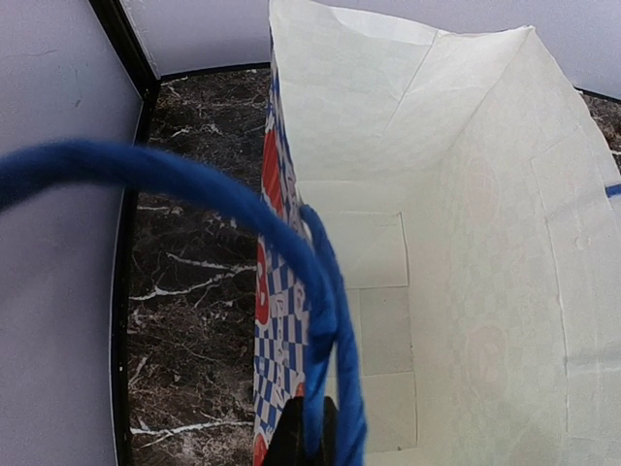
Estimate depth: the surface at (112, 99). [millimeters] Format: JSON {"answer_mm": 413}
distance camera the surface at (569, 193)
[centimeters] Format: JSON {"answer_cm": 13.0}
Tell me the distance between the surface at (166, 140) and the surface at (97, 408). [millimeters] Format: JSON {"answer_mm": 372}
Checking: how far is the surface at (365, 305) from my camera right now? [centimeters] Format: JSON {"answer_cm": 35.7}
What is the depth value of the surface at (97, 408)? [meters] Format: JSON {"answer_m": 0.319}
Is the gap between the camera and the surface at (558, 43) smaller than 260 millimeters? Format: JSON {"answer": false}
